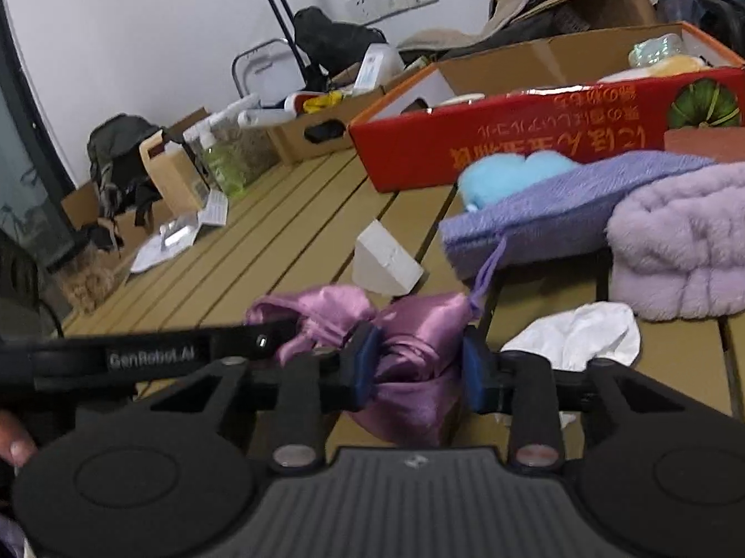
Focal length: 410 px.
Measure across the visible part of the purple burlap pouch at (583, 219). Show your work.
Actual size ≈ 3.9 cm
Edges: (565, 173), (595, 250)
Size in pixels = sqrt((595 - 565)^2 + (250 - 173)^2) = 83 px
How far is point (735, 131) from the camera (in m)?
0.20
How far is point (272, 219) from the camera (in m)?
0.43
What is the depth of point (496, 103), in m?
0.28
